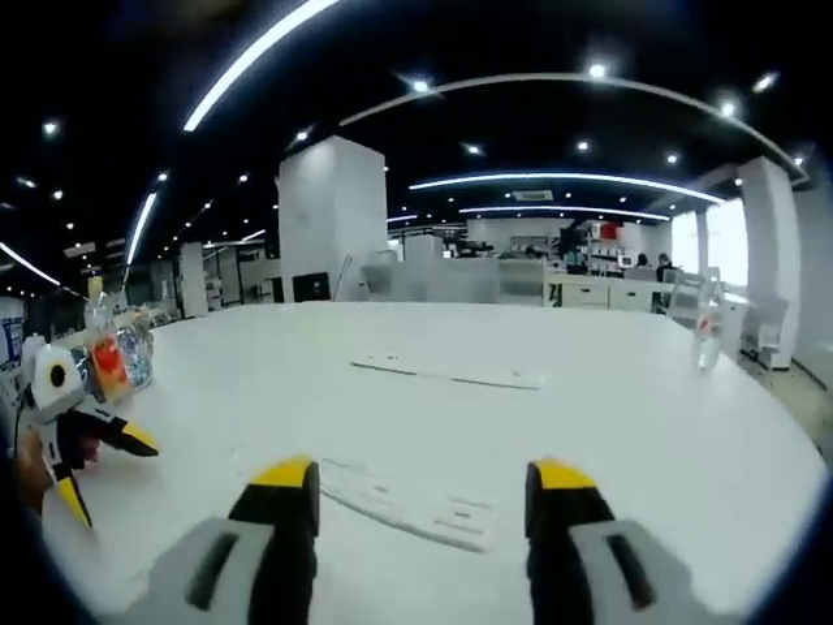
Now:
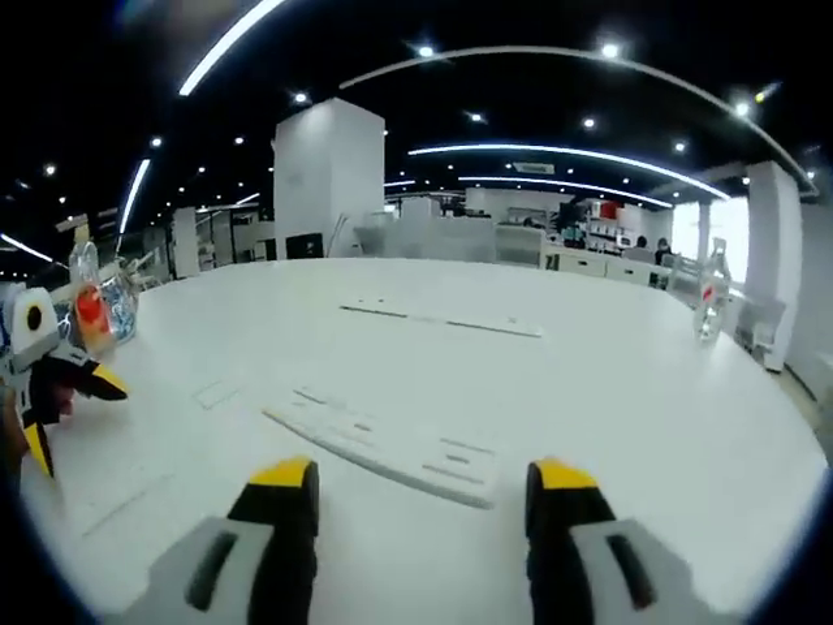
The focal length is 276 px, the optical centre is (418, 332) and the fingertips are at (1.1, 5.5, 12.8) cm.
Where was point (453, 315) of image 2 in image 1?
[459, 371]
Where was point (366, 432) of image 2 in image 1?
[384, 494]
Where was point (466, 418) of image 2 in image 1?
[471, 478]
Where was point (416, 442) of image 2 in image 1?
[428, 500]
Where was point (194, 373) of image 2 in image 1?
[213, 425]
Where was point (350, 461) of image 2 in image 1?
[371, 517]
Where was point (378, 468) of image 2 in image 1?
[395, 523]
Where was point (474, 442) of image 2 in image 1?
[477, 499]
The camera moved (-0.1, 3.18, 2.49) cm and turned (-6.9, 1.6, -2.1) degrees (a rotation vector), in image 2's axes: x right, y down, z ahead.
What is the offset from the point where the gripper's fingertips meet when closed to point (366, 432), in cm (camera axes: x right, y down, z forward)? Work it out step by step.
Same point in image 1: (384, 494)
Lens distortion: too large to triangulate
Estimated depth ≈ 16.3 cm
Right of the camera ≈ -3.3 cm
Down from the camera ≈ 6.3 cm
Offset = (right, down, depth) - fingertips = (-3.3, 6.3, 16.3) - (1.1, 5.5, 12.8) = (-4.4, 0.8, 3.5) cm
Between the fingers? no
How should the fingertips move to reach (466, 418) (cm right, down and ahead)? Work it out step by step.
Same point in image 1: (471, 478)
Lens distortion: too large to triangulate
Estimated depth ≈ 17.6 cm
Right of the camera ≈ 3.2 cm
Down from the camera ≈ 5.8 cm
Offset = (right, down, depth) - fingertips = (3.2, 5.8, 17.6) - (1.1, 5.5, 12.8) = (2.1, 0.3, 4.8) cm
Between the fingers? no
